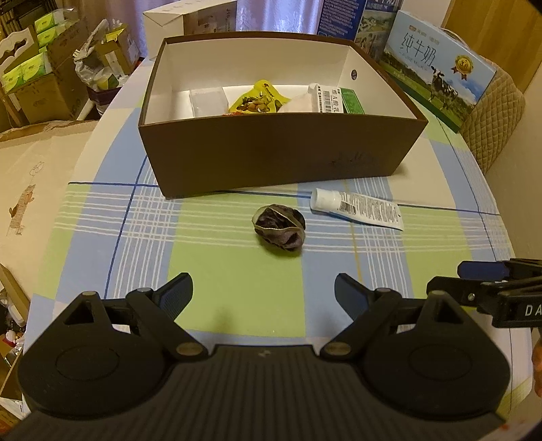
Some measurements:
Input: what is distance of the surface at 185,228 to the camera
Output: 287 mm.
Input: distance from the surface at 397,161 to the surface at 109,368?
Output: 384 mm.
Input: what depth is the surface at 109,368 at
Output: 45 mm.
